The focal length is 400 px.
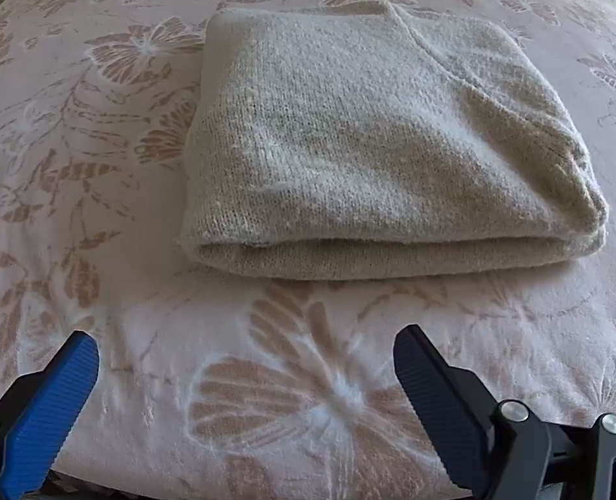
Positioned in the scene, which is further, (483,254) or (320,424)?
(483,254)

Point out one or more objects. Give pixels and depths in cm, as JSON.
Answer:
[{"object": "velvety plush bedspread", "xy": [64, 161], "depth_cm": 25.3}, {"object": "folded sweater", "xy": [381, 148], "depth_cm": 19.1}]

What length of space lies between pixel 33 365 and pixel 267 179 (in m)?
0.17

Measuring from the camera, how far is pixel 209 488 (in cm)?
17.2

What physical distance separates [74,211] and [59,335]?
3.44 inches

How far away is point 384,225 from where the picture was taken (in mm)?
182

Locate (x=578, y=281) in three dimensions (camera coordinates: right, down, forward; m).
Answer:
(0.181, 0.024, 0.219)

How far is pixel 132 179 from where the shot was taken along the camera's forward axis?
0.811 feet

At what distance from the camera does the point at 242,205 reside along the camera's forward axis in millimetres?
176

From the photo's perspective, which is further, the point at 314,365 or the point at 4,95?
the point at 4,95

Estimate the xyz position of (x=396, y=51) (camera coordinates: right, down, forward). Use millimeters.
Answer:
(64, -130, 238)

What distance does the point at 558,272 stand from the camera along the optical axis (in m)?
0.22

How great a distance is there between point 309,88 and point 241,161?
58 mm

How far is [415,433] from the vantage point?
0.18m

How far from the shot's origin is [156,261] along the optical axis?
214 millimetres

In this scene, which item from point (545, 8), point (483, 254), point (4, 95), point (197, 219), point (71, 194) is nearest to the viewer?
point (197, 219)

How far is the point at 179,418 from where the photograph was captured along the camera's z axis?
0.581ft
